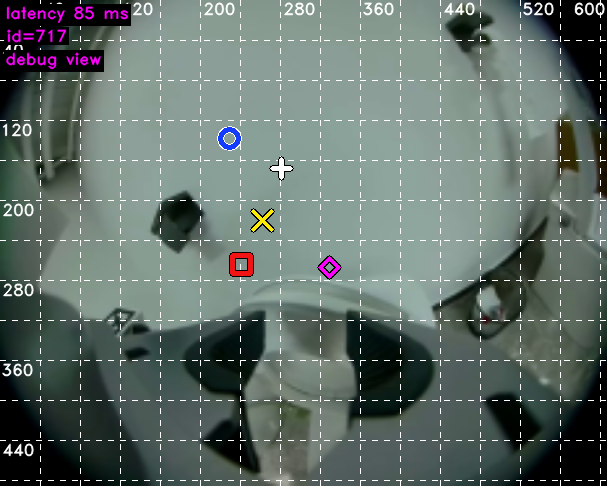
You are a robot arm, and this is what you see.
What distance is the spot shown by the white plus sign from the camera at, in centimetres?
approximately 32.0 cm
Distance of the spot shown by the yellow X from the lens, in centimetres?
approximately 39.9 cm
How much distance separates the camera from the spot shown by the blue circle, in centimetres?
approximately 28.7 cm
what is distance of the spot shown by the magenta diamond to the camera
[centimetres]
approximately 46.0 cm
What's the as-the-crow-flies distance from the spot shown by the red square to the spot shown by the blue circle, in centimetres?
approximately 40.6 cm
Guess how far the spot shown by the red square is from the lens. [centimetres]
approximately 50.0 cm
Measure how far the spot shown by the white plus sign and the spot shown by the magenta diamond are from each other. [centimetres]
approximately 32.7 cm
